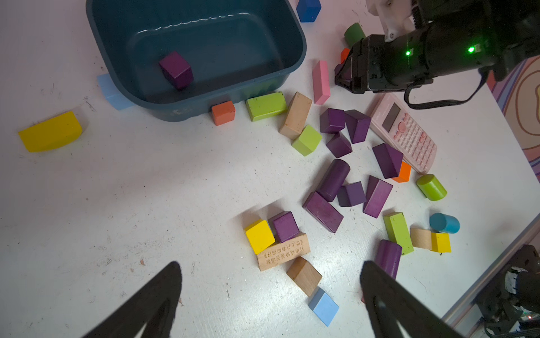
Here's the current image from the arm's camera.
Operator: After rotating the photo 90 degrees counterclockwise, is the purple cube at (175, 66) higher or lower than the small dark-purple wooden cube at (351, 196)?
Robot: Lower.
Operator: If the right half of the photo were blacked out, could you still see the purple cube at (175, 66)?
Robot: Yes.
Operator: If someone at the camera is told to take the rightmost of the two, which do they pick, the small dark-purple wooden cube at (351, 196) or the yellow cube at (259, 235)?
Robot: The small dark-purple wooden cube.
